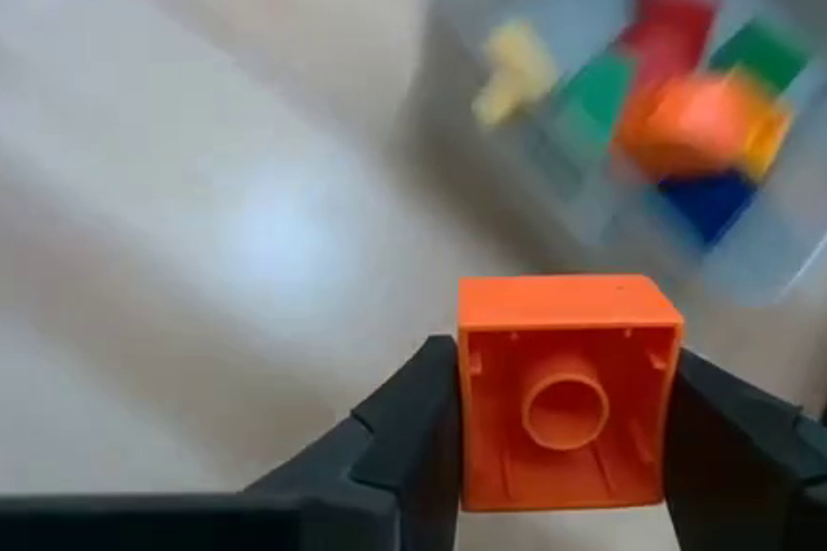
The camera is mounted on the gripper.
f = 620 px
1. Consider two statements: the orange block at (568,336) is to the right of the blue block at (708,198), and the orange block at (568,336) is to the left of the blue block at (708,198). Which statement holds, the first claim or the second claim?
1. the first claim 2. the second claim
2
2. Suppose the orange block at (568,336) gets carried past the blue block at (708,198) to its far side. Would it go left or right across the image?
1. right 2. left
1
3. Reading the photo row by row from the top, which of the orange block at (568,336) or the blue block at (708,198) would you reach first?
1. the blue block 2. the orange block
1
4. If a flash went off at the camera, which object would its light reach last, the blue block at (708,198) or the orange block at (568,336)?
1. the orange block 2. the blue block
2
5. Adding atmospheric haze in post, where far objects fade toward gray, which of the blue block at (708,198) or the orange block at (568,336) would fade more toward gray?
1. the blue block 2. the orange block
1
